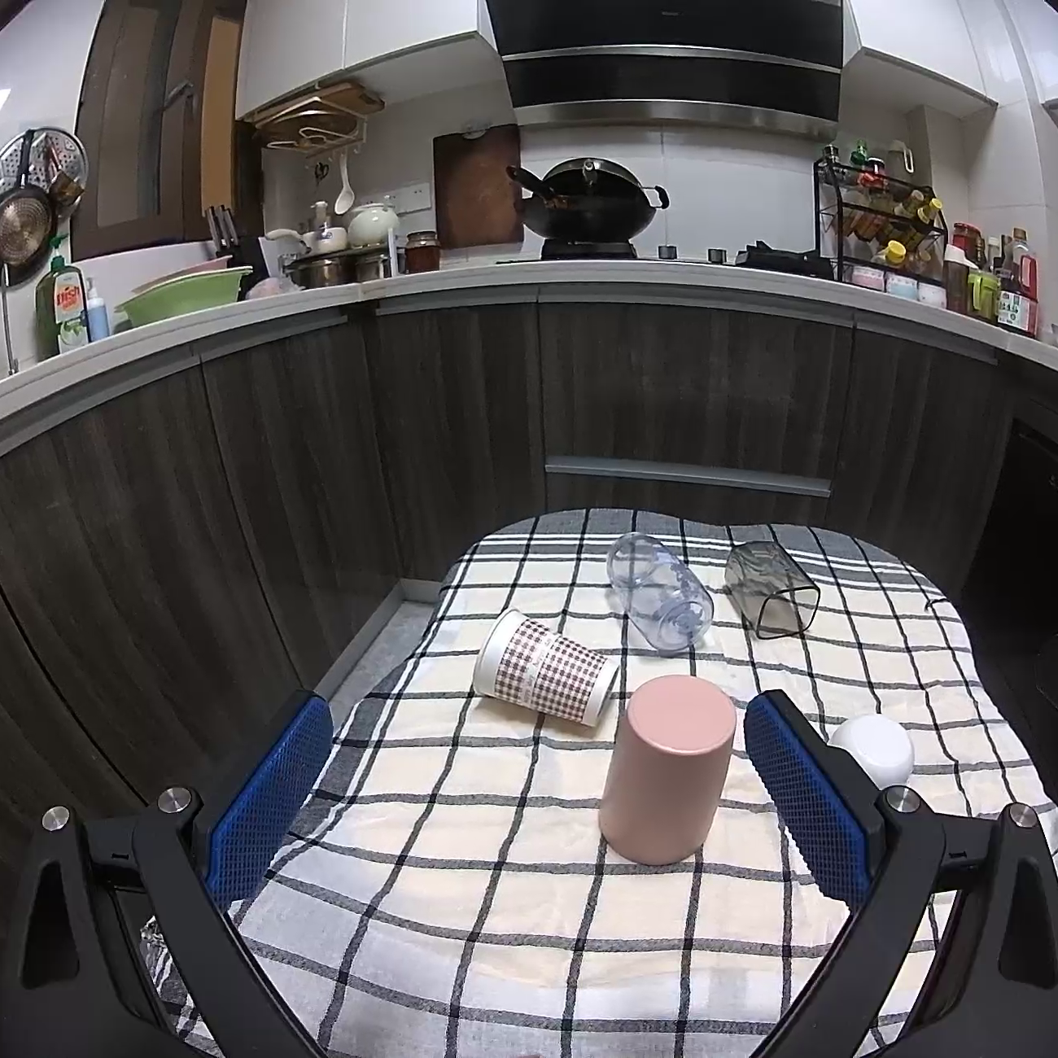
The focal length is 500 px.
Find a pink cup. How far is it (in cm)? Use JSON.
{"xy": [667, 769], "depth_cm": 21.9}
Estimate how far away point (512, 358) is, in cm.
90.9
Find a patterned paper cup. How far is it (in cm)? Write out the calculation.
Location: (532, 666)
Edge pixels: (483, 646), (605, 697)
Size in pixels = √((605 − 483)² + (697 − 646)²) = 132 px
Physical size ≈ 9.3 cm
Depth = focal length × physical size ÷ size in pixels = 500 × 9.3 ÷ 132 = 35.2 cm
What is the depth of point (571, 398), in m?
0.924
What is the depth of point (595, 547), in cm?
59.1
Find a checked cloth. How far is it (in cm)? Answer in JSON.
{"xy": [446, 902], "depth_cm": 23.6}
